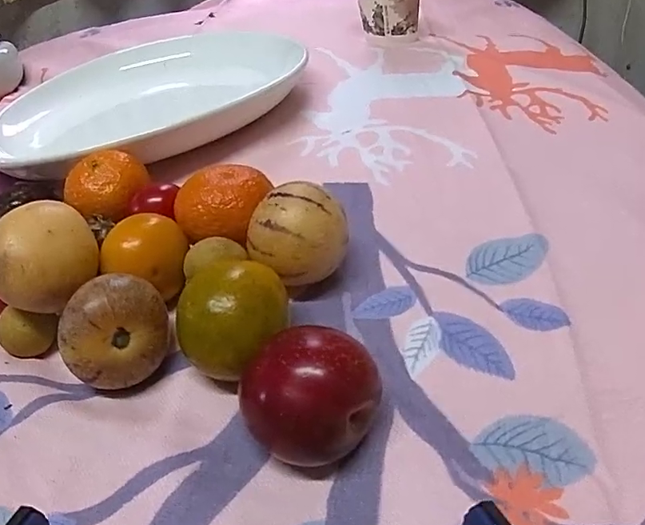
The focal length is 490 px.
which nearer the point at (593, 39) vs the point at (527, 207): the point at (527, 207)
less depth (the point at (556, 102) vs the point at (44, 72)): the point at (556, 102)
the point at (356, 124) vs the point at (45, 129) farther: the point at (45, 129)
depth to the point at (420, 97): 334 millimetres
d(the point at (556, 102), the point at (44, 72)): 546 millimetres
